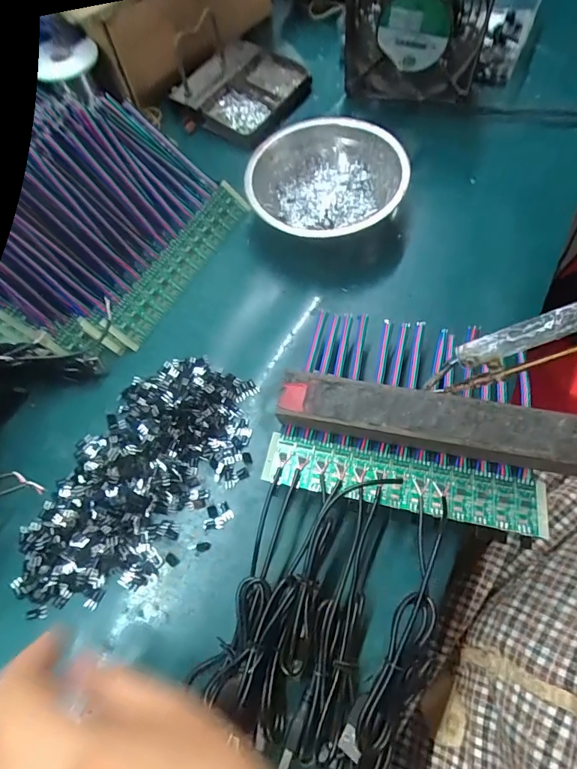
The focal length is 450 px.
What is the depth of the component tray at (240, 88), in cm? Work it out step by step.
Edge pixels: (203, 128), (280, 55)
Physical size: about 10.5 cm
Size in the image = sqrt((280 - 203)^2 + (128 - 55)^2) = 106 px
Distance from the camera = focal length * physical size / size in the image = 450 * 10.5 / 106 = 44.6 cm
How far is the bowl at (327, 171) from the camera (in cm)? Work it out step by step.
Edge pixels: (244, 176), (411, 176)
Physical size: about 13.6 cm
Size in the image = 411 - 244 = 167 px
Distance from the camera = focal length * physical size / size in the image = 450 * 13.6 / 167 = 36.6 cm
